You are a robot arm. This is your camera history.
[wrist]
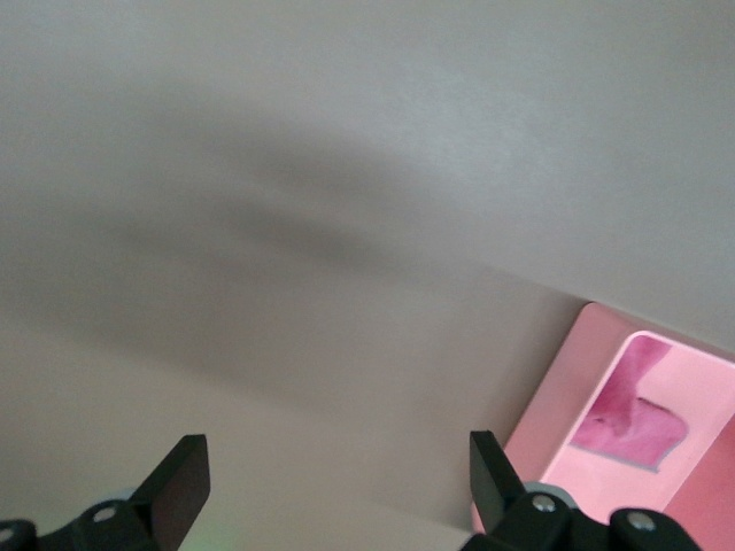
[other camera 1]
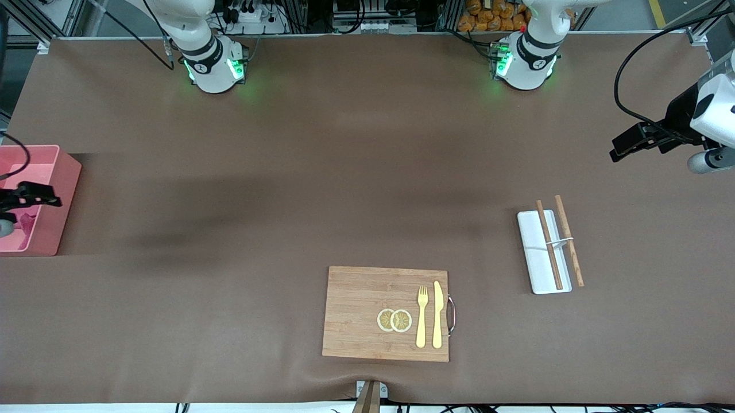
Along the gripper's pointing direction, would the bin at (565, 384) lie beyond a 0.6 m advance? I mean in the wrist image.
No.
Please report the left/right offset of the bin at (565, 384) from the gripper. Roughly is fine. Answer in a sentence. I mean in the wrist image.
The sideways correction needed to align the end effector with the bin at (565, 384) is 0.21 m right.
